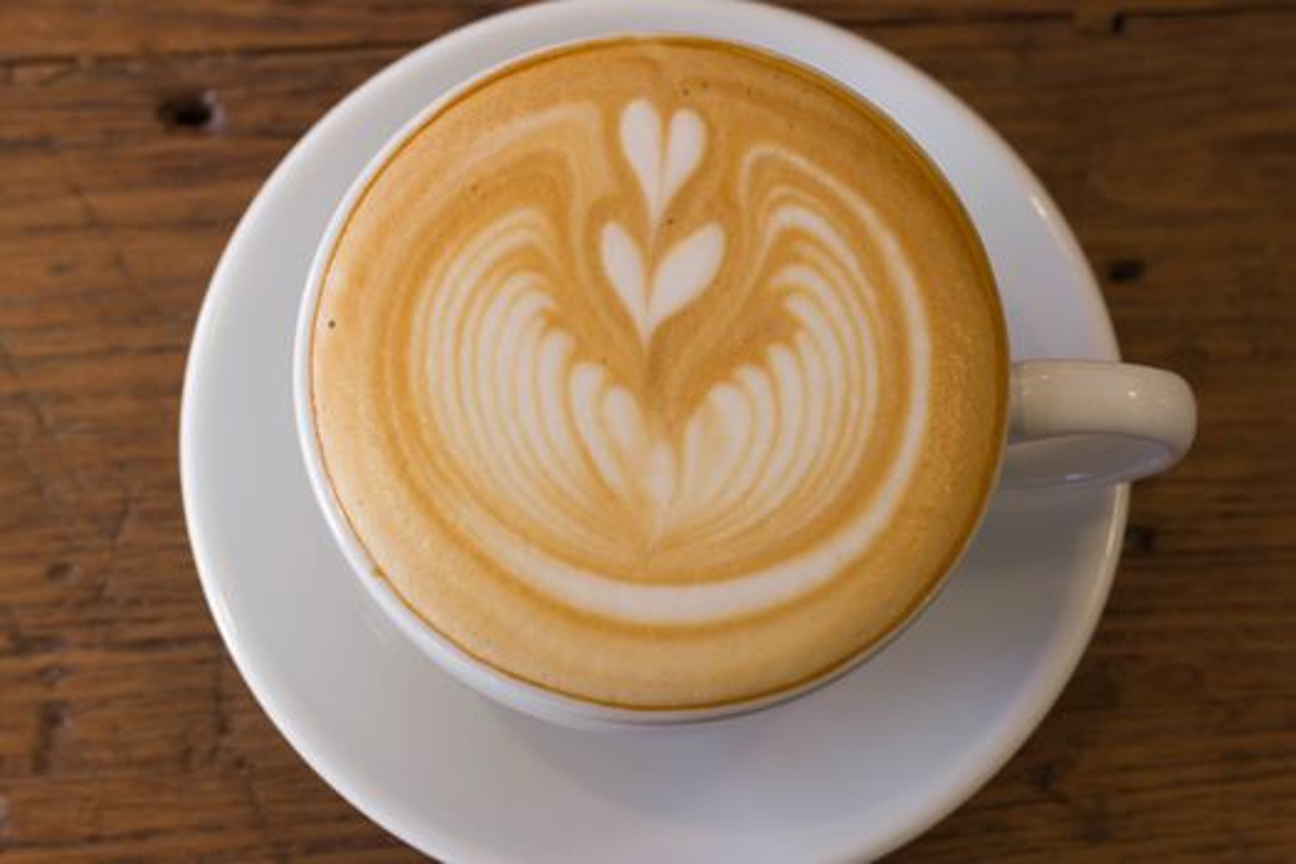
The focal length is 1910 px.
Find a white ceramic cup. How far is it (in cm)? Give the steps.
Location: (1035, 452)
Opposite edges: (317, 490), (1191, 438)
Size in pixels = √((1191 − 317)² + (490 − 438)²) = 876 px
Physical size ≈ 12.1 cm
Distance = focal length × physical size ÷ size in pixels = 1910 × 12.1 ÷ 876 = 26.4 cm
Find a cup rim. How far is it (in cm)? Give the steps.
Location: (425, 630)
Opposite edges: (346, 191), (820, 685)
Size in pixels = √((820 − 346)² + (685 − 191)²) = 685 px
Physical size ≈ 9.1 cm
Distance = focal length × physical size ÷ size in pixels = 1910 × 9.1 ÷ 685 = 25.4 cm
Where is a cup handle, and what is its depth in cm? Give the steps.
Location: (1094, 423)
Opposite edges: (1008, 430), (1196, 413)
Size in pixels = √((1196 − 1008)² + (430 − 413)²) = 189 px
Physical size ≈ 2.6 cm
Distance = focal length × physical size ÷ size in pixels = 1910 × 2.6 ÷ 189 = 26.3 cm
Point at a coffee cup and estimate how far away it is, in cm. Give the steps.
Location: (672, 383)
Opposite edges: (294, 354), (1191, 420)
Size in pixels = √((1191 − 294)² + (420 − 354)²) = 899 px
Physical size ≈ 12.3 cm
Distance = focal length × physical size ÷ size in pixels = 1910 × 12.3 ÷ 899 = 26.1 cm
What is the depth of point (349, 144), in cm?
31.0
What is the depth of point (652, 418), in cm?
25.9
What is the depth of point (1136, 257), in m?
0.346
